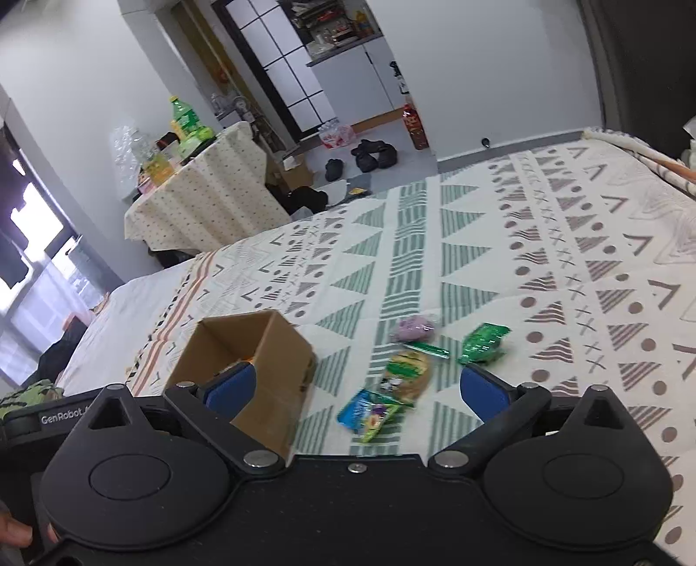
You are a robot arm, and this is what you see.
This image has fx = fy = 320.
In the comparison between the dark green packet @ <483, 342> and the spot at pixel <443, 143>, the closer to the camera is the dark green packet @ <483, 342>.
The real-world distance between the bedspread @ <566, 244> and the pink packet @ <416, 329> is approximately 8.8 inches.
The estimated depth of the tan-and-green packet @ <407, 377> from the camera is 12.0 inches.
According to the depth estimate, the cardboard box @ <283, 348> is 13.6 inches from the camera.
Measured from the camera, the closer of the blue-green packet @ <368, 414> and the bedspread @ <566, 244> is the blue-green packet.
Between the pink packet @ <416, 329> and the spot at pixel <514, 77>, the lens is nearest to the pink packet @ <416, 329>.
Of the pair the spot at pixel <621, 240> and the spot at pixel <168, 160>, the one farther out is the spot at pixel <168, 160>.
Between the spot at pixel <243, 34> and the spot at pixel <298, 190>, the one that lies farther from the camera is the spot at pixel <243, 34>.
